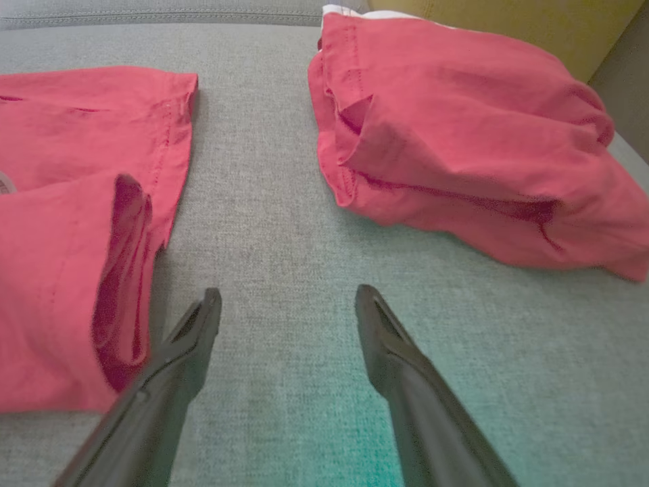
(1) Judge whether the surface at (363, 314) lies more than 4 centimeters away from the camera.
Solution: yes
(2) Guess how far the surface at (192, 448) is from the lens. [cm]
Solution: 9.4 centimeters, roughly.
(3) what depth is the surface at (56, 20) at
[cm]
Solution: Looks like 40.2 centimeters.
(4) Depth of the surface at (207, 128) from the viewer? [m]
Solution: 0.181 meters, roughly.
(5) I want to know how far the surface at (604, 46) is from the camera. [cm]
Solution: Estimated at 48.8 centimeters.
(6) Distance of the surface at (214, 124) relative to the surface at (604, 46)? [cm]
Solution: I get 56.4 centimeters.
